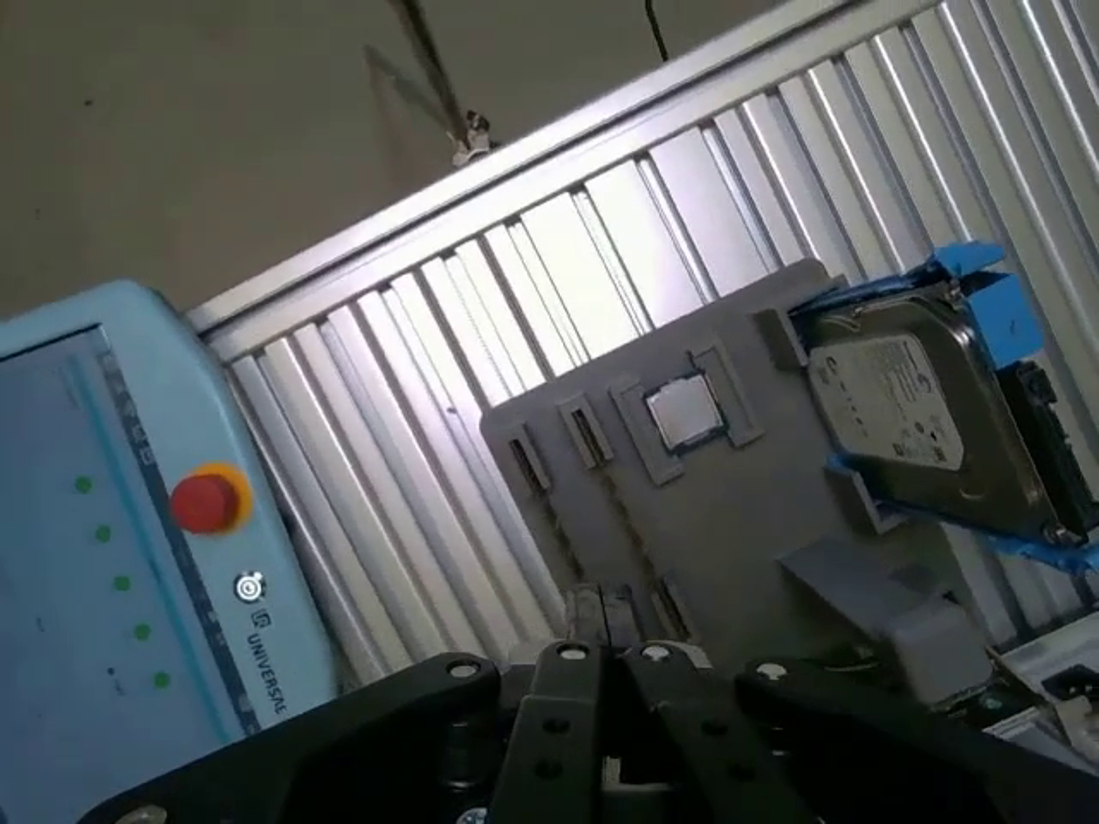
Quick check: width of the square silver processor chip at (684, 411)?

0.033 m.

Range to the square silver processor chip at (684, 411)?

0.357 m.

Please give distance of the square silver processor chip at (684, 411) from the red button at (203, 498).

0.244 m.

